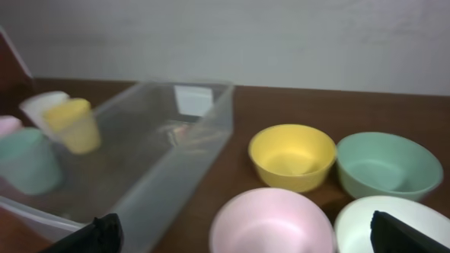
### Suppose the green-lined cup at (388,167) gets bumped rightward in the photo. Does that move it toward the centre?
no

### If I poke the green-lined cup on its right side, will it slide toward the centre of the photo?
yes

